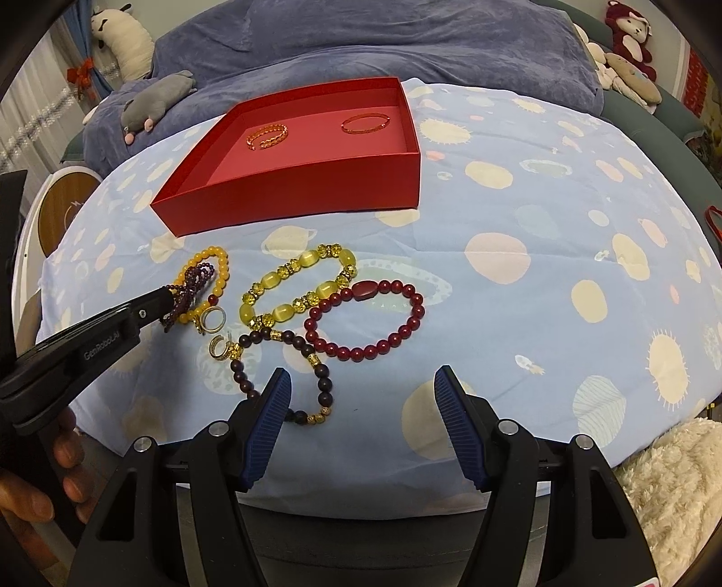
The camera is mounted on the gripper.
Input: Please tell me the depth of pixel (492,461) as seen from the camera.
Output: about 6.4 cm
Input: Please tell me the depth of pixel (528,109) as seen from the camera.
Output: about 31.3 cm
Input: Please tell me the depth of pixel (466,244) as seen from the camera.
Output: about 18.6 cm
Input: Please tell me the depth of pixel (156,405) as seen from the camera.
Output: about 15.1 cm
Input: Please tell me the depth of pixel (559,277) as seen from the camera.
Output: about 16.4 cm
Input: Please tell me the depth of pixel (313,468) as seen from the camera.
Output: about 12.8 cm
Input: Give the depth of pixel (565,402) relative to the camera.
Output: about 12.4 cm
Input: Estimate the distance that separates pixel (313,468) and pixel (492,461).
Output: about 9.9 cm
